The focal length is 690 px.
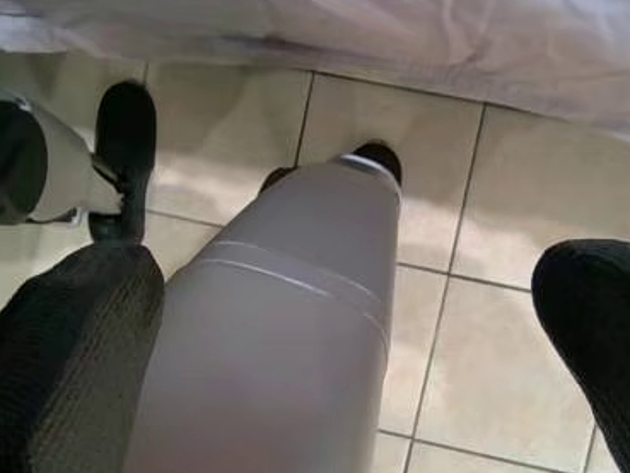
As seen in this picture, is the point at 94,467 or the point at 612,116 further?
the point at 612,116

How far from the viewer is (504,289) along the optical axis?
27.84 inches

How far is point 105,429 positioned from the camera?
7.8cm

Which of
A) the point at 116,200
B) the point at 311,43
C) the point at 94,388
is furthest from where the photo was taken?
the point at 116,200

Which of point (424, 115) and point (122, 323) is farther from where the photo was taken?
point (424, 115)

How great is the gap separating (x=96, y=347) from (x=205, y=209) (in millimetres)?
668

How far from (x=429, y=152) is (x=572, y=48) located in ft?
1.21

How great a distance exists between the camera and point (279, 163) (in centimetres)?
71.5

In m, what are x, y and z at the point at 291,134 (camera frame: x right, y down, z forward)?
(-0.025, -0.104, 0.709)

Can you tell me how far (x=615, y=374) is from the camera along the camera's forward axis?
0.09 metres

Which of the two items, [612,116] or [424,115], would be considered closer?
[612,116]

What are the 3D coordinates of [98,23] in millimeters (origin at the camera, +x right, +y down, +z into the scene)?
(-134, -132, 424)

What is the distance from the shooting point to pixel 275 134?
0.71 metres

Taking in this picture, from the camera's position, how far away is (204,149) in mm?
725

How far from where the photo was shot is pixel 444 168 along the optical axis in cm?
69.6

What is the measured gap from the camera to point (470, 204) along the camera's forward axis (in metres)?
0.70

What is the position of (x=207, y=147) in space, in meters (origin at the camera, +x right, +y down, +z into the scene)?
(-0.113, -0.092, 0.724)

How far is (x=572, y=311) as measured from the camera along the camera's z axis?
0.10 metres

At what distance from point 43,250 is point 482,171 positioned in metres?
0.48

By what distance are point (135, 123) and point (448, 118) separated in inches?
12.38

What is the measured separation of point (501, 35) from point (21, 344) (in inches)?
11.92

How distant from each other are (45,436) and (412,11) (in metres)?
0.30

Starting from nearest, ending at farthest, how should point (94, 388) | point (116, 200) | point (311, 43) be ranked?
point (94, 388)
point (311, 43)
point (116, 200)
